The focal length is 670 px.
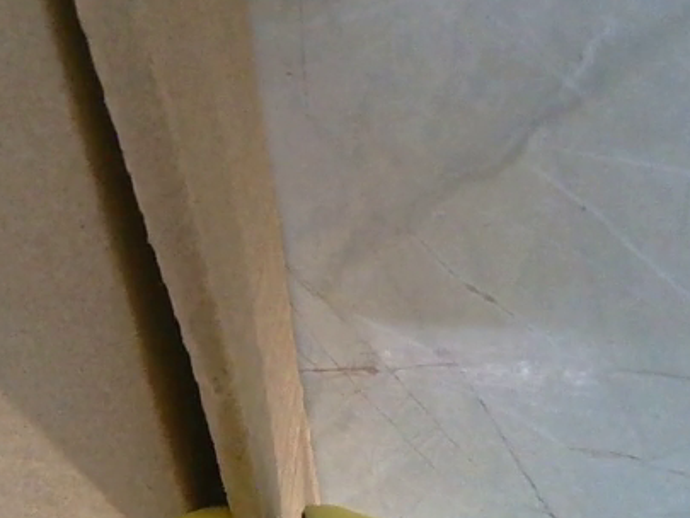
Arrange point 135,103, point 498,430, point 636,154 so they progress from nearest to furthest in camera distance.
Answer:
point 135,103
point 636,154
point 498,430

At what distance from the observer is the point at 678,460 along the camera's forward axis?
4.47 inches

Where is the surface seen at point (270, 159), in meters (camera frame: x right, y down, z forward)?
(-0.012, -0.015, 0.102)

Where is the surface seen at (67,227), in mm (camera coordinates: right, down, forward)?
(-36, -4, 84)

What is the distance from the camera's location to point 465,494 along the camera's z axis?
0.12 metres

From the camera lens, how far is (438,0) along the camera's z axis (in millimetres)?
89

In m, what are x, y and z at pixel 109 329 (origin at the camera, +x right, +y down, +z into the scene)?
(-0.033, 0.010, 0.090)

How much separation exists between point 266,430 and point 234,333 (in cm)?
1.6

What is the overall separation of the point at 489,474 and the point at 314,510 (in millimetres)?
47

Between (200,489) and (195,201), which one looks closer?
(195,201)

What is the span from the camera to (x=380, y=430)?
0.12 metres

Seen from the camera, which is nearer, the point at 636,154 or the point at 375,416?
the point at 636,154

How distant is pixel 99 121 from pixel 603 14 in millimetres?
63

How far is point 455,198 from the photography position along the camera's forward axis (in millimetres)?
101

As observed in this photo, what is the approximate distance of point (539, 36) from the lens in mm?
89

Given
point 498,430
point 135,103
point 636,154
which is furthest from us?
point 498,430

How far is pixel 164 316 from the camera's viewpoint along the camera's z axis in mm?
87

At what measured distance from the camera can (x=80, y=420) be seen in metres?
0.10

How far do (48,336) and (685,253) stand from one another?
0.09m

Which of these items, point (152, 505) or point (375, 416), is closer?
point (152, 505)

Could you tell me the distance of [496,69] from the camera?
0.09 meters

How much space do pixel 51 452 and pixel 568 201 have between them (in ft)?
0.29
